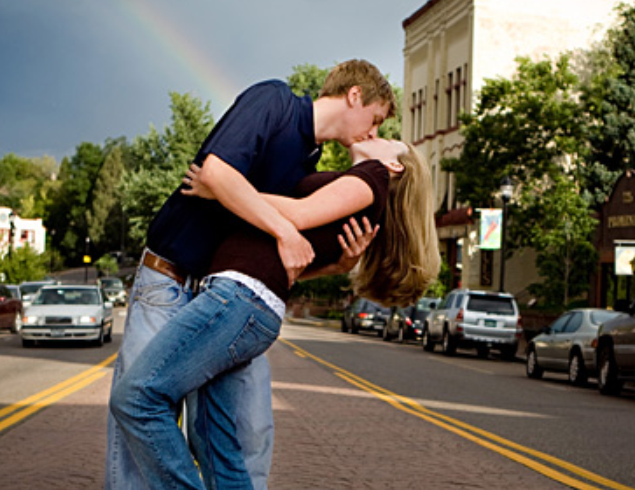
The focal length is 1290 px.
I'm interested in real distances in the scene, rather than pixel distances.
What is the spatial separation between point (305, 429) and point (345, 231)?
25.9 feet

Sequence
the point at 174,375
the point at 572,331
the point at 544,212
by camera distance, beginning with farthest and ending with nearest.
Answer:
the point at 544,212, the point at 572,331, the point at 174,375

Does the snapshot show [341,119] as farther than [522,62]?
No

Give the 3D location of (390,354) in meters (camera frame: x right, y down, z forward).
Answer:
(1.76, 2.62, 31.01)

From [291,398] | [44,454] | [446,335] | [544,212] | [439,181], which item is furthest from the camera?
[439,181]

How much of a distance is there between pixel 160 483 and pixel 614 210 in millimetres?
46458

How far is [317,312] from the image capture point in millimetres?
74605

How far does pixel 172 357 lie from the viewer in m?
4.08

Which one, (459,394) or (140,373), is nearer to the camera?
(140,373)

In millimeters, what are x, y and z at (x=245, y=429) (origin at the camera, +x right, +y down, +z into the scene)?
(-247, 636, 4436)

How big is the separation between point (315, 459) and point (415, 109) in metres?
58.5

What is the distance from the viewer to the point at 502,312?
3318 cm

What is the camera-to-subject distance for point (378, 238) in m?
4.49

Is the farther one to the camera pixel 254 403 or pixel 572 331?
pixel 572 331

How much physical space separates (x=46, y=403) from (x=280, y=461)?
514cm

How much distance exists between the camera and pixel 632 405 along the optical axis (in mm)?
18094

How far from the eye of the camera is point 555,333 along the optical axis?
24.5 m

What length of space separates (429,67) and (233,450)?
199ft

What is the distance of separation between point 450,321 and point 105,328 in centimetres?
898

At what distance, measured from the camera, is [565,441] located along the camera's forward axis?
1189 cm

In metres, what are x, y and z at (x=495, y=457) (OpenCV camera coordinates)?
(1.41, 1.68, 10.20)

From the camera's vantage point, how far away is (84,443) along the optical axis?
10200 mm

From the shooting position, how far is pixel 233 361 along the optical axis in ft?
13.7
